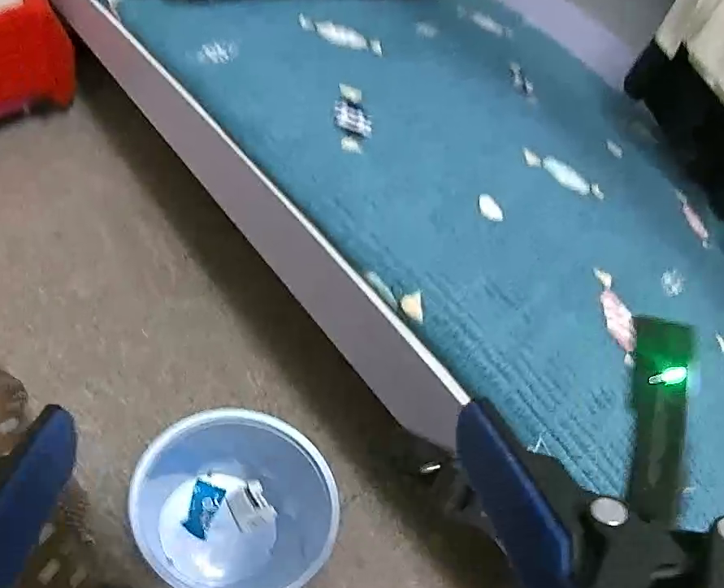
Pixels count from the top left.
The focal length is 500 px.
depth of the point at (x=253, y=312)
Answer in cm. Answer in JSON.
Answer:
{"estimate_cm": 98.5}
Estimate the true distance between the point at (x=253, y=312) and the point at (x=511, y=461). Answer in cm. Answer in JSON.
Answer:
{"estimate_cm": 92.4}
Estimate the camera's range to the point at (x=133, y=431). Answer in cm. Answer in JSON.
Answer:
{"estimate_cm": 77.5}
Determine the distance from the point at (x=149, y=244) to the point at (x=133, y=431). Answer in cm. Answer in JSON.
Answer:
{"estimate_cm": 41.5}
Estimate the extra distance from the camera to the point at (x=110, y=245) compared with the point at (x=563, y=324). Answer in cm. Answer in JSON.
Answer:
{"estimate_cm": 32.5}
